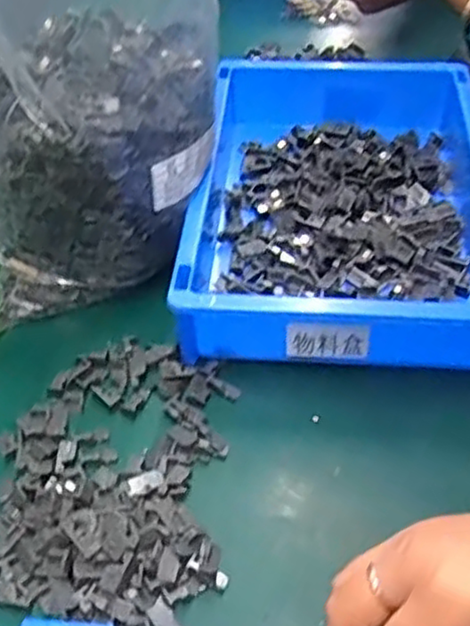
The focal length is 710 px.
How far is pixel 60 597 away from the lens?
1.133ft

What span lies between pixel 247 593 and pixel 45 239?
258 millimetres

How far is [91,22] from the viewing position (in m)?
0.49

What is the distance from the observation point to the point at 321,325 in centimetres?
42.9

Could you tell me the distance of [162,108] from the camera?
1.457 feet

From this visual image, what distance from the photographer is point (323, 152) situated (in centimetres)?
58.9

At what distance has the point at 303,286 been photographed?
0.49 metres

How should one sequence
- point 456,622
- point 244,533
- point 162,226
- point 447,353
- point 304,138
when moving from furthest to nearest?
point 304,138, point 162,226, point 447,353, point 244,533, point 456,622

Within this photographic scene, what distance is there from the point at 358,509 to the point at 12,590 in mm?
192

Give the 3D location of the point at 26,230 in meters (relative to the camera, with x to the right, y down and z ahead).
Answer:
(-0.136, -0.053, 0.469)

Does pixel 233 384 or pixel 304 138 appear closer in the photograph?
pixel 233 384

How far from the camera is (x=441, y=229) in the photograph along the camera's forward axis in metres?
0.53

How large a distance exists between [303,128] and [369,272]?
19.6 centimetres

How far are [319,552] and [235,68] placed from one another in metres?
0.43

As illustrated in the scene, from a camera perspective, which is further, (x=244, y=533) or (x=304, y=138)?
(x=304, y=138)

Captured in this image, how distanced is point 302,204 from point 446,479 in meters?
0.23

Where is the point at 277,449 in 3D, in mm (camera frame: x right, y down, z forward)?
(26, 83, 424)

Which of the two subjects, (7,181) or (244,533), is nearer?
(244,533)

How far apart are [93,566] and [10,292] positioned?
8.87 inches

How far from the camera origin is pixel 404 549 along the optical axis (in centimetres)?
28.8

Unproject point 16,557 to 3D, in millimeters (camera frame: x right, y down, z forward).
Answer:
(-115, 128, 364)

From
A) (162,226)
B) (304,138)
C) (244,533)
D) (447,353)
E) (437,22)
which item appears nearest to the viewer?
(244,533)

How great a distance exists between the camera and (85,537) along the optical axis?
1.178 feet
